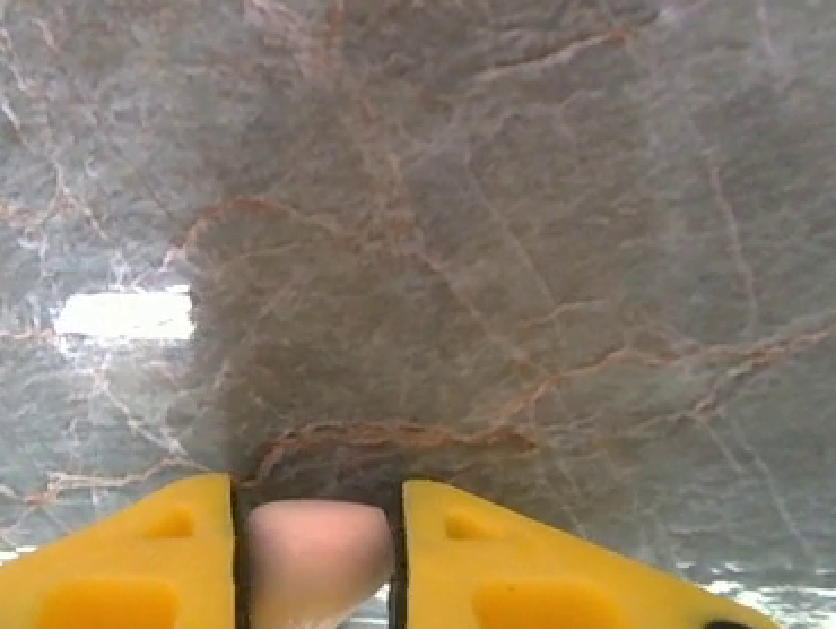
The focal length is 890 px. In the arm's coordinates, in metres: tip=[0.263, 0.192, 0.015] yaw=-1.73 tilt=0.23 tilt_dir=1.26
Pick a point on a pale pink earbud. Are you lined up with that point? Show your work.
Pale pink earbud: pixel (321, 555)
Spot straight below the gripper: (331, 524)
Gap right in the image ~ 0.001 m
Gap up in the image ~ 0.001 m
Image right, in the arm's axes = (cos(yaw), sin(yaw)) = (cos(-1.73), sin(-1.73)) = (-0.159, -0.987)
Image up, in the arm's axes = (-sin(yaw), cos(yaw)) = (0.987, -0.159)
Move = gap right * image right + gap up * image up = 0.001 * (-0.159, -0.987) + 0.001 * (0.987, -0.159) = (0.001, -0.001) m
Goal = tip + move = (0.263, 0.192) + (0.001, -0.001) = (0.264, 0.191) m
Distance to move = sqrt(0.001**2 + (-0.001)**2) = 0.001 m
Lined up (within 0.02 m)? 0.001 < 0.02, so yes
